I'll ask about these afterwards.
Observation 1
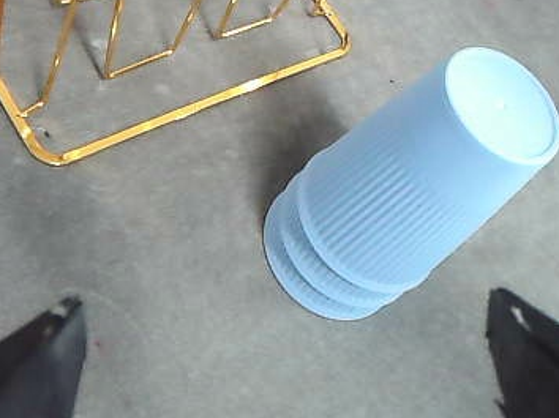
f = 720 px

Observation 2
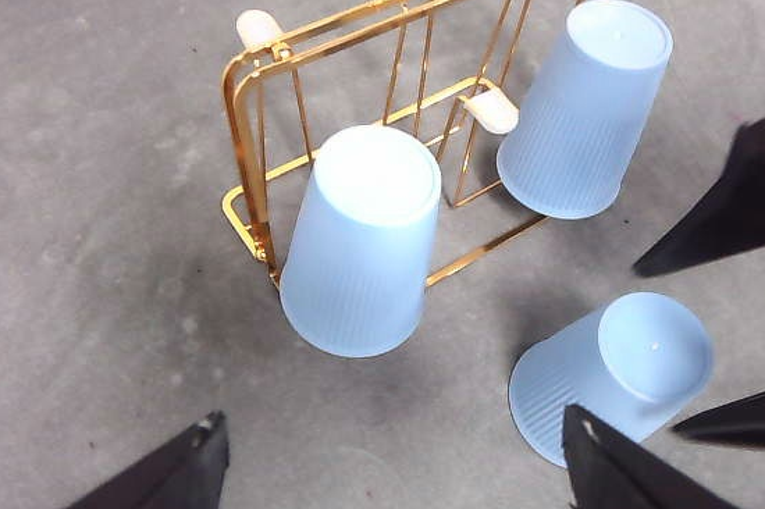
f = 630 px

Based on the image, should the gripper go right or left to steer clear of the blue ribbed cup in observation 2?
left
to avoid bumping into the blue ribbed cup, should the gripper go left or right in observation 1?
left
